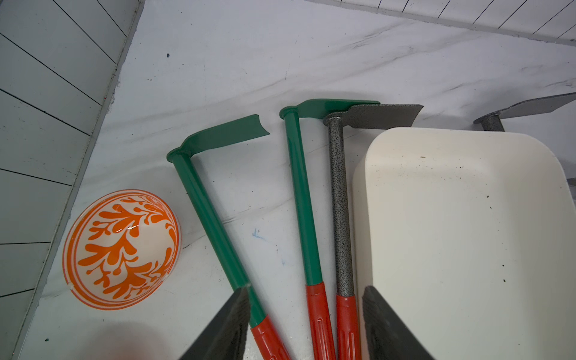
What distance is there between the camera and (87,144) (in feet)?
1.05

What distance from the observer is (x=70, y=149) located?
11.77 inches

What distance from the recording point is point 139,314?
0.804 ft

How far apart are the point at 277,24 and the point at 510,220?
1.579 feet

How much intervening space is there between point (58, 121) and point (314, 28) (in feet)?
1.37

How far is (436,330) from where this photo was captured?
26.5 cm

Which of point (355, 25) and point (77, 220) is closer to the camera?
point (77, 220)

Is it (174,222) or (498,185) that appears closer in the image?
(174,222)

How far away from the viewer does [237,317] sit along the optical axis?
79 millimetres

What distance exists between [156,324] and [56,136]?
279 millimetres

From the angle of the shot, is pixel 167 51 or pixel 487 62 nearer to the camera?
pixel 167 51

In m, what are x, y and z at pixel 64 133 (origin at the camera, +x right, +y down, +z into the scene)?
(-0.334, -0.063, 0.290)

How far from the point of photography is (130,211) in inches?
9.58

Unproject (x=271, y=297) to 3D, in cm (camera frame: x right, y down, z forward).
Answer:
(-3.2, 14.1, 26.0)

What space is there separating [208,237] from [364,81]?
1.101 feet

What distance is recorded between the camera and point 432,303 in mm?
272

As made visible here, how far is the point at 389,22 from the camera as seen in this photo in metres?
0.39
